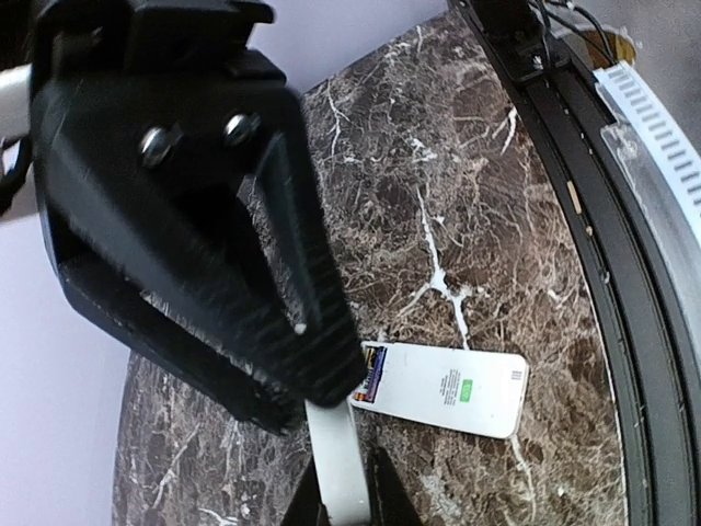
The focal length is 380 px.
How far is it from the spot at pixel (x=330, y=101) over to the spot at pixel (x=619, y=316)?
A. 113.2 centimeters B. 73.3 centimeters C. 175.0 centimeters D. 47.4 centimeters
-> D
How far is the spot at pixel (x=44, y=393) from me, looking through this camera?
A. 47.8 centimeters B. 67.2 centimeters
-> A
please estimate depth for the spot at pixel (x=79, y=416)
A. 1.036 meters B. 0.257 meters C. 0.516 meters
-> C
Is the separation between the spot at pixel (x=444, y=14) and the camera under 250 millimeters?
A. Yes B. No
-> B
